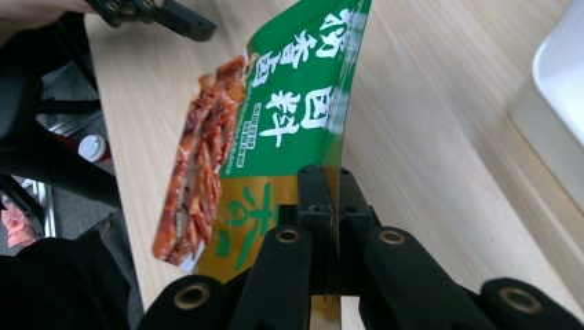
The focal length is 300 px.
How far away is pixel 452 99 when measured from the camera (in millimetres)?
208

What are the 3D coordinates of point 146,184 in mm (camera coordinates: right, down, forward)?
(-126, 18, 259)

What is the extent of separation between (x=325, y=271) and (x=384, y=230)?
19 millimetres

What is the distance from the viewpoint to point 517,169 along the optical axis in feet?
0.608

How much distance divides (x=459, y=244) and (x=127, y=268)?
0.319 metres

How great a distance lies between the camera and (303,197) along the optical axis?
0.087m

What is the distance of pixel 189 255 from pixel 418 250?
188 mm

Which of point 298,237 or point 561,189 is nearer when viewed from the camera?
point 298,237

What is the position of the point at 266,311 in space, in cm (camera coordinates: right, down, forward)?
(-0.4, 2.4, 5.0)

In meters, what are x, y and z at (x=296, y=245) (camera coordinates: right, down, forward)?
(0.001, 0.018, 0.067)

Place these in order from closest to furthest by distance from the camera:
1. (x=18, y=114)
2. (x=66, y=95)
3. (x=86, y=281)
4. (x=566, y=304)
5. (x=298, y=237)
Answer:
(x=298, y=237) → (x=566, y=304) → (x=18, y=114) → (x=86, y=281) → (x=66, y=95)

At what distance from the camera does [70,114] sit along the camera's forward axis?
118.1 cm

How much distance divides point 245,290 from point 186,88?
25.8cm

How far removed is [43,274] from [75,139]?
3.456 feet

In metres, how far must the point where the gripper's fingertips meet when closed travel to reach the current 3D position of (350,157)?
0.110

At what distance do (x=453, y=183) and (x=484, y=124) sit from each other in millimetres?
46

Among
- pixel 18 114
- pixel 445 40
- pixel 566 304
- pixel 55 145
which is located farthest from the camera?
pixel 55 145

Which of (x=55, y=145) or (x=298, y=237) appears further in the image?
(x=55, y=145)

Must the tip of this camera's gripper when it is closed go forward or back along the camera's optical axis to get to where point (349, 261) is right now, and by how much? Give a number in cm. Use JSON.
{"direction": "back", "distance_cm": 3.5}

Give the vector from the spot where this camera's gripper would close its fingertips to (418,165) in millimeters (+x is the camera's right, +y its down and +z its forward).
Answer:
(77, -6, 90)

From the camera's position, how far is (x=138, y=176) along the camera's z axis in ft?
0.864

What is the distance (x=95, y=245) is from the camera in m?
0.344

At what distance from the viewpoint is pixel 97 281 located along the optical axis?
1.040ft

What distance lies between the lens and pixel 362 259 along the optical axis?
69 mm

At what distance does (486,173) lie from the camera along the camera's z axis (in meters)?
0.189

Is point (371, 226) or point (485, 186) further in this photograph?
point (485, 186)

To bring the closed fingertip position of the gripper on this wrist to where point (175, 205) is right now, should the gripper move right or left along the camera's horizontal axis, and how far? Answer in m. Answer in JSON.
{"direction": "left", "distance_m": 0.098}
